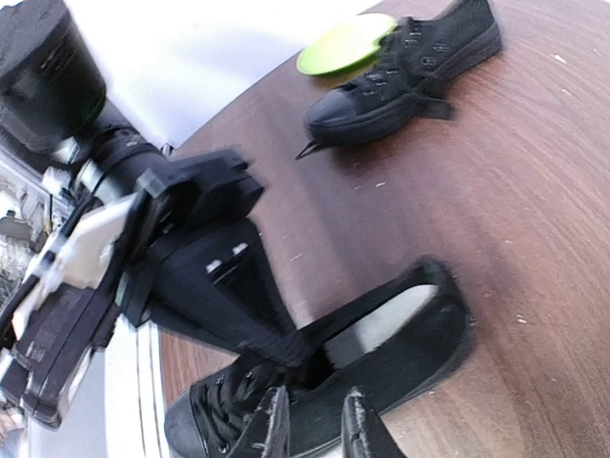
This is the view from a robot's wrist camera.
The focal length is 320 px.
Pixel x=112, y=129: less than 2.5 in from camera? no
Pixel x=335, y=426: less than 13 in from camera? yes
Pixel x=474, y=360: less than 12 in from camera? yes
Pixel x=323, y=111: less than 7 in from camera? no
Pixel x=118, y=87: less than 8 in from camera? no
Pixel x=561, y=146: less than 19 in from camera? yes
